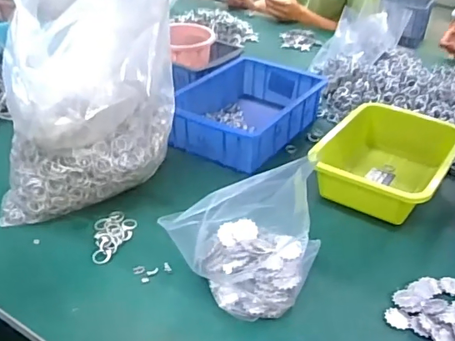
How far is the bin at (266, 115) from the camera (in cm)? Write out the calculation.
Endpoints: (175, 93), (309, 127)
True span ≈ 26.3 cm
Span in the image = sqrt((309 - 175)^2 + (127 - 93)^2) = 138 px
Focal length ≈ 470 px
Distance from the camera = focal length * true span / span in the image = 470 * 26.3 / 138 = 89.6 cm
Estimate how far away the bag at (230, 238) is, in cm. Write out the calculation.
Endpoints: (168, 235), (312, 163)
True span ≈ 19.7 cm
Span in the image = sqrt((312 - 168)^2 + (235 - 163)^2) = 161 px
Distance from the camera = focal length * true span / span in the image = 470 * 19.7 / 161 = 57.5 cm
